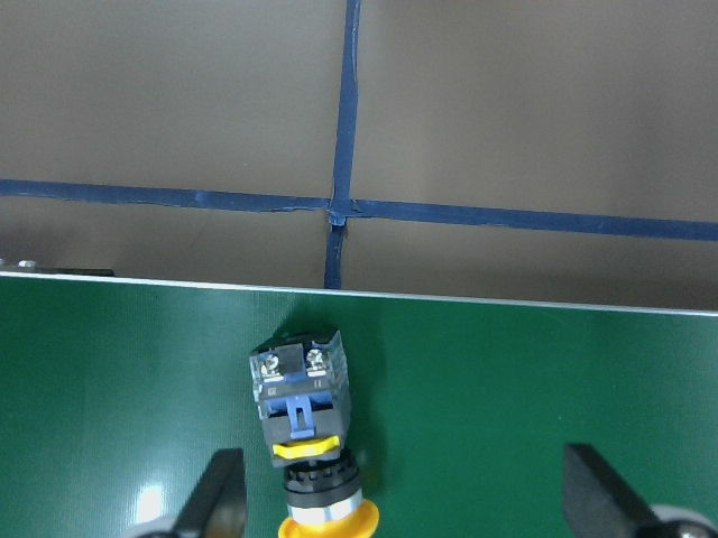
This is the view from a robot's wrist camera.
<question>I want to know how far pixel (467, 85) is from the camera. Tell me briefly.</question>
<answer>I'd say 0.288 m.</answer>
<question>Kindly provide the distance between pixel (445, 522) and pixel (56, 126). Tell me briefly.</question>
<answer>It comes to 0.291 m.</answer>
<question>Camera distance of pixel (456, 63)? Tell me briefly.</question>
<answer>Somewhere near 0.288 m.</answer>
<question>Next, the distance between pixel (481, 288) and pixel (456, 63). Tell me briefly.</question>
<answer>I'd say 0.125 m.</answer>
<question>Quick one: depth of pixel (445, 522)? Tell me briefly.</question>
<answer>I'd say 0.217 m.</answer>
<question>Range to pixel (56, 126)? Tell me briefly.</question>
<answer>Roughly 0.296 m.</answer>
